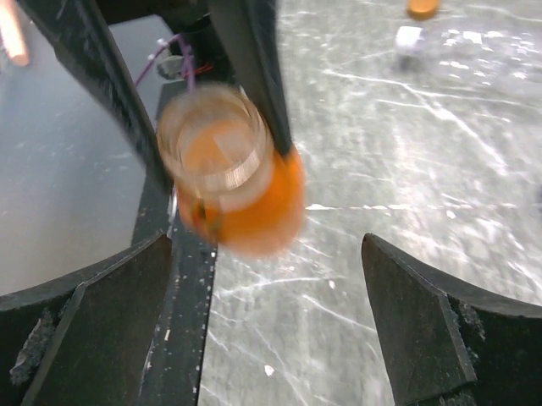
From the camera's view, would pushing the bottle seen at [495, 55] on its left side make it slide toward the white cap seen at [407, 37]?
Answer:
no
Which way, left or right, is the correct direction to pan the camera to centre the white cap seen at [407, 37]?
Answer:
right
